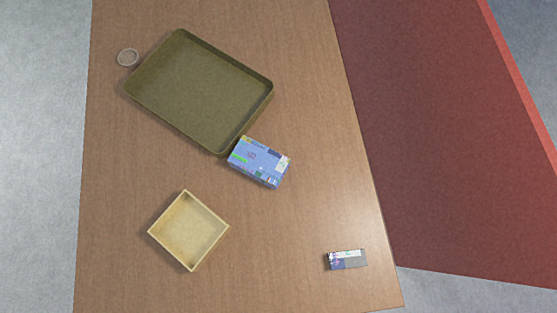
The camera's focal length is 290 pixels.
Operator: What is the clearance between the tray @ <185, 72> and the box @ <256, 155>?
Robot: 0.011 m
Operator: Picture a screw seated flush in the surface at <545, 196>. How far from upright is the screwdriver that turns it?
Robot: 90°
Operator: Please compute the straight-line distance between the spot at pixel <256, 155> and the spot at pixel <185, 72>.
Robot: 0.292 m
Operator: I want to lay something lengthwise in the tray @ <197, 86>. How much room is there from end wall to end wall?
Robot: 0.289 m
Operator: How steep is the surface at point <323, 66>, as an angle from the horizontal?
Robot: 0°
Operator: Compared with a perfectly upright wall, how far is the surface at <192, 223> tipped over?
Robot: 90°
